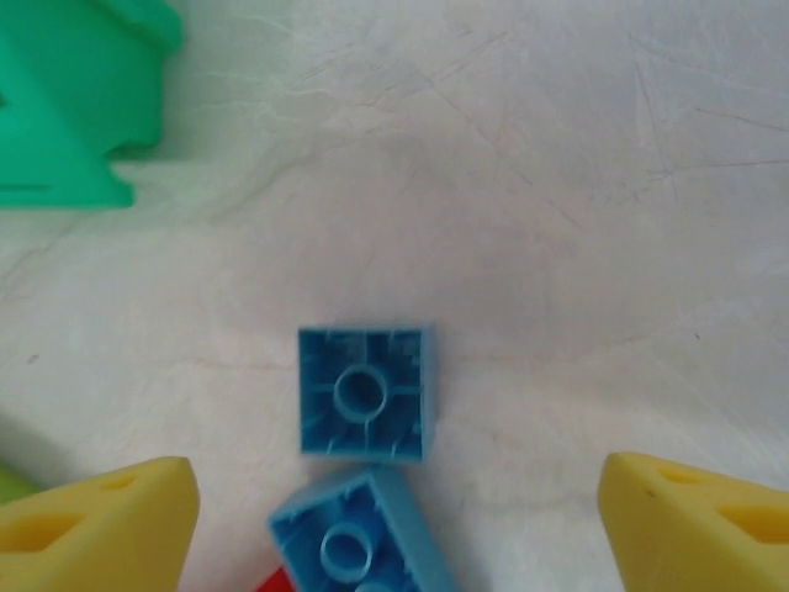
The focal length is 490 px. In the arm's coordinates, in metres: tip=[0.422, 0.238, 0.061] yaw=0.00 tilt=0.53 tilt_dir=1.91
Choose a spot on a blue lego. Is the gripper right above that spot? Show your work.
Blue lego: pixel (367, 376)
Going straight down, the gripper lands at: (415, 447)
Error right in the image ≈ -0.014 m
Error up in the image ≈ 0.016 m
Image right, in the arm's axes = (cos(yaw), sin(yaw)) = (cos(0.00), sin(0.00)) = (1.000, 0.000)
Image up, in the arm's axes = (-sin(yaw), cos(yaw)) = (0.000, 1.000)
Move = error right × image right + error up × image up = -0.014 × (1.000, 0.000) + 0.016 × (0.000, 1.000) = (-0.014, 0.016) m
Goal = tip + move = (0.422, 0.238) + (-0.014, 0.016) = (0.408, 0.254) m
Distance to move = √((-0.014)² + 0.016²) = 0.021 m
Lined up (within 0.02 m)? 0.021 ≥ 0.02, so no
